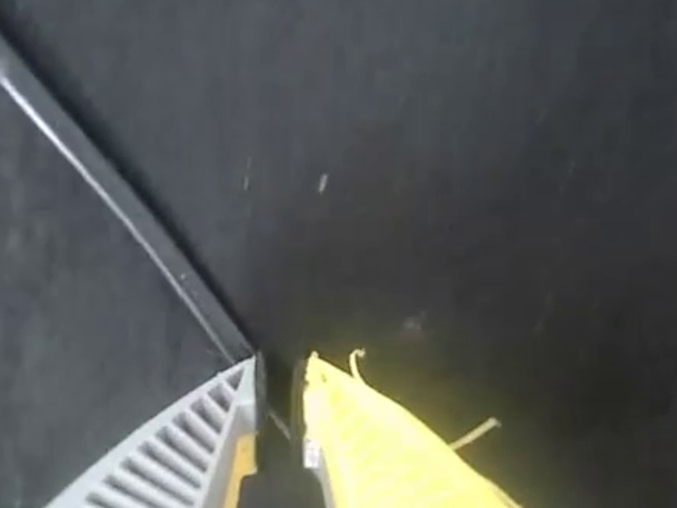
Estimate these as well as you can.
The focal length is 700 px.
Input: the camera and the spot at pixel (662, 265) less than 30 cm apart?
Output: yes
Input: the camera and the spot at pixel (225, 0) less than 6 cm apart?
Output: no
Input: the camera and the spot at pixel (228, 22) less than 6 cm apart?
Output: no
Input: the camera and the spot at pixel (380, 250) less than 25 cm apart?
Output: yes
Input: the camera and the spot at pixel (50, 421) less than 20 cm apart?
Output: yes
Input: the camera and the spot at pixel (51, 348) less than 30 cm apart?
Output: yes
